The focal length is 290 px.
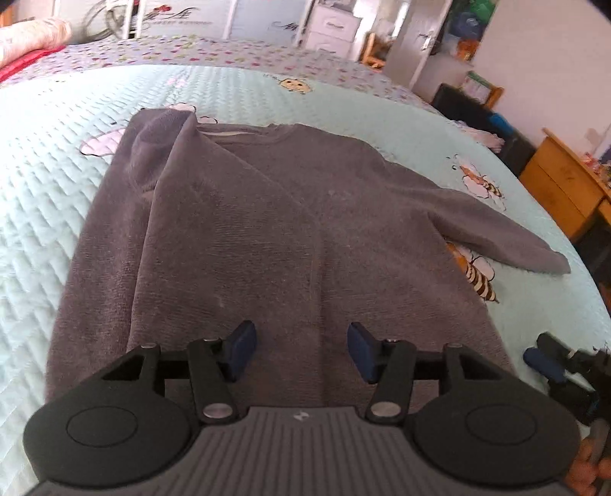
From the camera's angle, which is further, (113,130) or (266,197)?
(113,130)

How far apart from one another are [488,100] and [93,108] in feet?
7.59

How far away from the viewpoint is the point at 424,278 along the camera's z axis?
0.715ft

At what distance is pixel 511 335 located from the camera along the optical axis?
232 mm

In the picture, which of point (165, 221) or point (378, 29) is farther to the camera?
point (378, 29)

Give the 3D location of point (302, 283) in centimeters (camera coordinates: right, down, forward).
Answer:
(0.0, 1.5, 16.7)

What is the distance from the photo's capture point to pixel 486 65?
1.49 metres

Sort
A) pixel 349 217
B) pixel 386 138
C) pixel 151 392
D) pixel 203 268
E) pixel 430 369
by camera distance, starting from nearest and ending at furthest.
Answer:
pixel 151 392, pixel 430 369, pixel 203 268, pixel 349 217, pixel 386 138

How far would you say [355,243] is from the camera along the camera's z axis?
8.78 inches

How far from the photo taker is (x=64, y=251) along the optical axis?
0.15m

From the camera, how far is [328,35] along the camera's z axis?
1688mm

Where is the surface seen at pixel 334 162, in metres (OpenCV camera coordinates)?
(0.037, -0.107, 0.306)

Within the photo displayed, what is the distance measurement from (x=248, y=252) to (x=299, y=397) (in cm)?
9.0

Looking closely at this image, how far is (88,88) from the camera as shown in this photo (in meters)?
0.33

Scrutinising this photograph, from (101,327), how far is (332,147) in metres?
0.30

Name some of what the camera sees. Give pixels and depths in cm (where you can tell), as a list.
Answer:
- floral sheet (229,53): 72.5 cm
- mint quilted bedspread (41,184)
- grey long-sleeved sweater (267,236): 18.2 cm

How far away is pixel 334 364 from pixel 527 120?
2122mm

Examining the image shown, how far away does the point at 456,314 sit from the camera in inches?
7.43
